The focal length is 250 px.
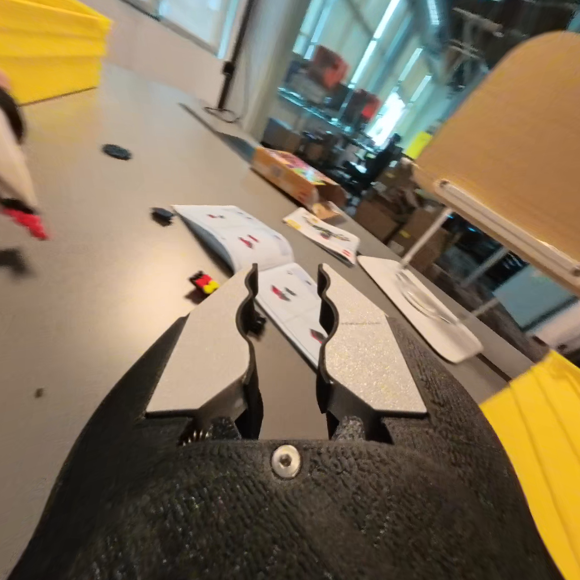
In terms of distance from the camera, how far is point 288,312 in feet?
0.86

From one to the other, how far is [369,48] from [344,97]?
139.3cm

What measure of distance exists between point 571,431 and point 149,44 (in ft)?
11.60

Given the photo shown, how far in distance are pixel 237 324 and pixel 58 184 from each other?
277 mm

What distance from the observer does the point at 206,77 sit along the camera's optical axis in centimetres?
282.9

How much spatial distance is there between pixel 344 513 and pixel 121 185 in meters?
0.35

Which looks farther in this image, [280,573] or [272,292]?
[272,292]

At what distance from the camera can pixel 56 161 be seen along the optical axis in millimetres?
263

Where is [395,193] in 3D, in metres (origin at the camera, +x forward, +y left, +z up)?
(2.630, -1.114, 1.011)

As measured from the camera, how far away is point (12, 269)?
165 mm

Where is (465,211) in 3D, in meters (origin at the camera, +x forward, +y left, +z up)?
(0.357, -0.251, 0.112)

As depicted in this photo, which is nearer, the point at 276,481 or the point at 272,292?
the point at 276,481

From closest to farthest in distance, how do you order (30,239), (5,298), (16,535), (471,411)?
1. (471,411)
2. (16,535)
3. (5,298)
4. (30,239)

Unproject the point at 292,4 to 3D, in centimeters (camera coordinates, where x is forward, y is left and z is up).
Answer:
(260.0, -2.7, 298.5)

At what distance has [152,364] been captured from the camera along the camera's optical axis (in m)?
0.08

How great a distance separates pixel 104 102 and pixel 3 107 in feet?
1.13

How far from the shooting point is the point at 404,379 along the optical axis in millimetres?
71

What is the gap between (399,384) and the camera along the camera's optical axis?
70 millimetres

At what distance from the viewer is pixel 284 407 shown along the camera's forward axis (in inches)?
7.30

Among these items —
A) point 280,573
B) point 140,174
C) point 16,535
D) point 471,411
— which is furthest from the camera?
point 140,174

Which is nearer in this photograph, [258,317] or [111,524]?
[111,524]

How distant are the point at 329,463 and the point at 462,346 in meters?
0.44

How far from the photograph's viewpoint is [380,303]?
0.38m
